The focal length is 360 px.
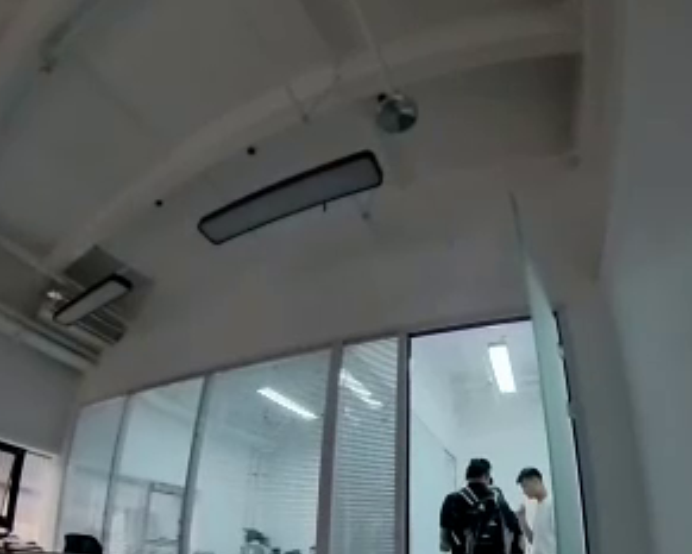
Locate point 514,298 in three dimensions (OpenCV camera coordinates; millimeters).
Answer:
(919, 78, 1879)

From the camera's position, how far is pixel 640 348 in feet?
3.598

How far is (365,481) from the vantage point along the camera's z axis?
1.671 m

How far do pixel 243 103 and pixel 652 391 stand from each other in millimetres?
2862

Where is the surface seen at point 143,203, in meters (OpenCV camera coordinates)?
(-1.678, -0.680, 3.145)

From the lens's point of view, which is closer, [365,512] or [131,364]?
[365,512]

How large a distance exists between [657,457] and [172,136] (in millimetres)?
3483

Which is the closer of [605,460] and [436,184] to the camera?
[605,460]

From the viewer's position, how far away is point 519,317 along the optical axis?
1.799 meters

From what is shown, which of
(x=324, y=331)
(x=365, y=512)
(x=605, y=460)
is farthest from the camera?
(x=324, y=331)

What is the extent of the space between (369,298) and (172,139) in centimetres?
189.7

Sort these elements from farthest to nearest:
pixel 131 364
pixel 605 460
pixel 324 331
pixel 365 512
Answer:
pixel 131 364 > pixel 324 331 > pixel 365 512 > pixel 605 460

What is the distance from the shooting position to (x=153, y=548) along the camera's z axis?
210.3 centimetres

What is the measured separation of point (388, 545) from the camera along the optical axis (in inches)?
55.09

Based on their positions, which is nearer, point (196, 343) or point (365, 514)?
point (365, 514)

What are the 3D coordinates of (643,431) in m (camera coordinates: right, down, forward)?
(1.194, 0.551, 1.032)

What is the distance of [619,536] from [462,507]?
1185 mm

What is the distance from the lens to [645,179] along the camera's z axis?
971 mm

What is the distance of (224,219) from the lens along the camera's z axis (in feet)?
7.476

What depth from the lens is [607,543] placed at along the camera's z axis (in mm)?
909

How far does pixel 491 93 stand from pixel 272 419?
8.506 ft

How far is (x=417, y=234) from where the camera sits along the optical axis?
2550 millimetres

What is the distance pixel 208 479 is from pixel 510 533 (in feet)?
6.828
